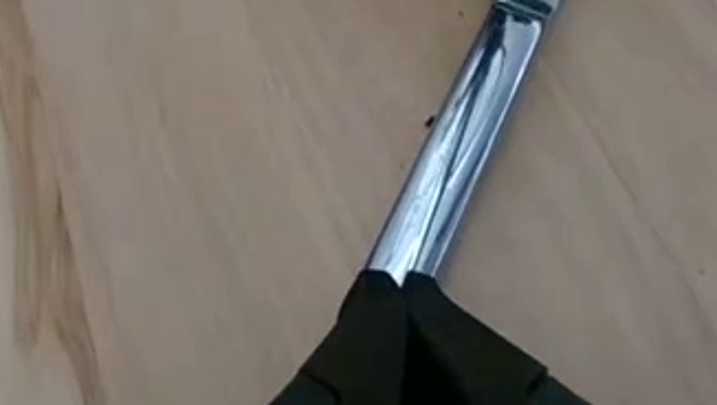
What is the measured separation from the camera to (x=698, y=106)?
113 millimetres

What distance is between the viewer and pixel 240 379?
0.112 m

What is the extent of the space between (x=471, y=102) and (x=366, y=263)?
0.033 meters

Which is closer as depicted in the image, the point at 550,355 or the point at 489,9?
the point at 550,355

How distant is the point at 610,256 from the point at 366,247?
0.122 ft

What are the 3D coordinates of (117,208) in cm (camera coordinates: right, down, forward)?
(-4.3, 0.1, 12.6)

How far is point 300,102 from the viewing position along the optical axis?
126mm

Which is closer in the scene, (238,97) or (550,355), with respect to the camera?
(550,355)

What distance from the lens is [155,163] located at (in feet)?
0.419

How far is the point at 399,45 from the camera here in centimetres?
12.7

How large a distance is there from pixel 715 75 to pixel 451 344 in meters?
0.067

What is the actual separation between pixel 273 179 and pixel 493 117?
0.126 ft

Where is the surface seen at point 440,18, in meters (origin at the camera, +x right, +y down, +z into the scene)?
(0.015, -0.033, 0.129)

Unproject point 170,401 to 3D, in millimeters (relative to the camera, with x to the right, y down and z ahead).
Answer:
(-30, 32, 112)

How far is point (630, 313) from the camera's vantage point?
10.2 cm

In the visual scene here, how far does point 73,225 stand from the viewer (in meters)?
0.126

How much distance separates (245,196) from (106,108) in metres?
0.035

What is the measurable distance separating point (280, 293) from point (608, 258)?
0.050 metres

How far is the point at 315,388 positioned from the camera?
0.070m

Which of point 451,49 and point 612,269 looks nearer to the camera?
point 612,269

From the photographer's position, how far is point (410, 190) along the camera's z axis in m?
0.116
